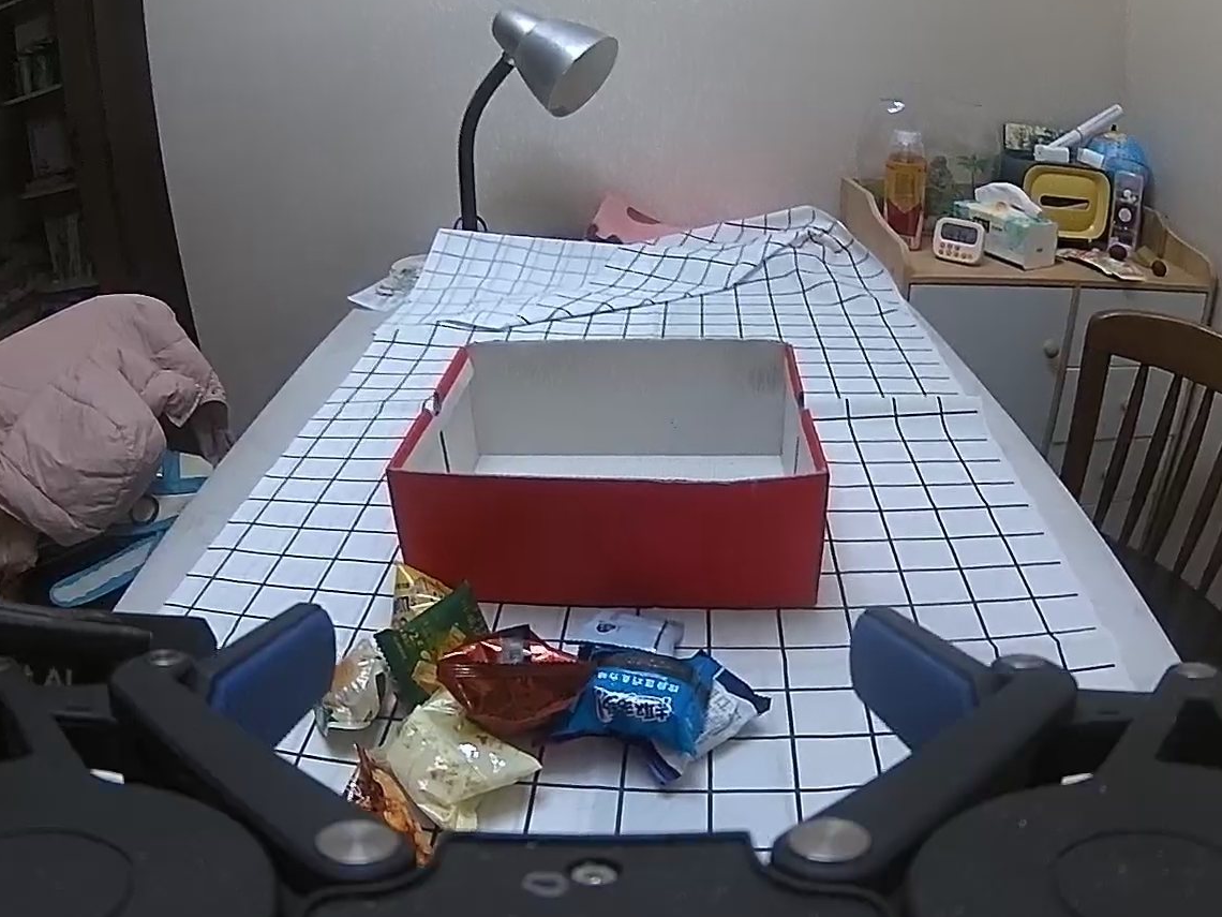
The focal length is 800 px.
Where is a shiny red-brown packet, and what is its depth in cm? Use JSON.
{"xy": [508, 680], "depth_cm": 39.3}
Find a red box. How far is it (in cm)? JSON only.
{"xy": [669, 506], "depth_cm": 48.0}
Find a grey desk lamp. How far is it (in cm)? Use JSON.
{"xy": [562, 60], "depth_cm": 97.7}
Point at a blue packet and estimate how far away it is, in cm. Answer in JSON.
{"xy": [640, 695], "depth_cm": 39.5}
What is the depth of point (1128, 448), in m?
0.985
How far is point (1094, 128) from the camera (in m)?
1.169
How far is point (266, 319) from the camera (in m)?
1.464
